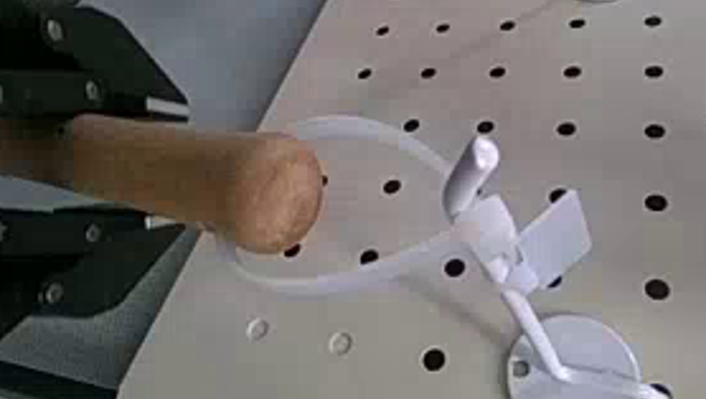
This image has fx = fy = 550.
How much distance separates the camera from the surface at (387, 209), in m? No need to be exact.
0.19 metres

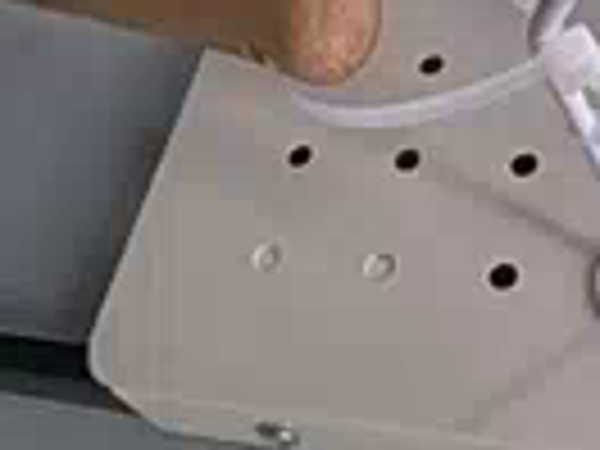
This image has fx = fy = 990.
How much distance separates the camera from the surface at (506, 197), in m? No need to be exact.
0.22 metres

